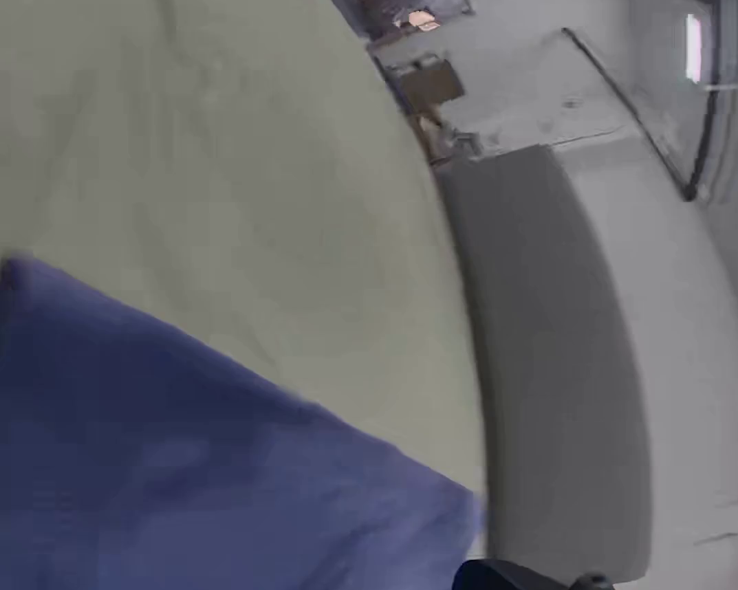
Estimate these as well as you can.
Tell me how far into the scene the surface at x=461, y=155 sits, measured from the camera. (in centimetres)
459
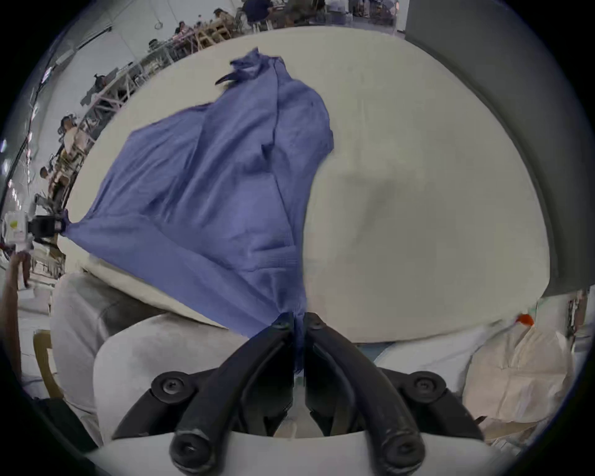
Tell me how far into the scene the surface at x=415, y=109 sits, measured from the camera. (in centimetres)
21
